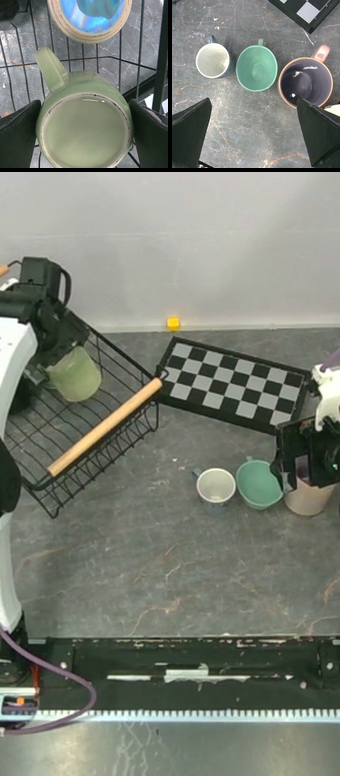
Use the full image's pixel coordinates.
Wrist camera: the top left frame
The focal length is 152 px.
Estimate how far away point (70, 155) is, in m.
0.114
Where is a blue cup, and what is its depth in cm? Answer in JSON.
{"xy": [90, 15], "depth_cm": 14.4}
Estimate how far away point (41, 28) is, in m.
0.261
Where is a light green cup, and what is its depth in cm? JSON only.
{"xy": [85, 129], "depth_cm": 11.1}
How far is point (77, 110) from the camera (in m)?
0.108
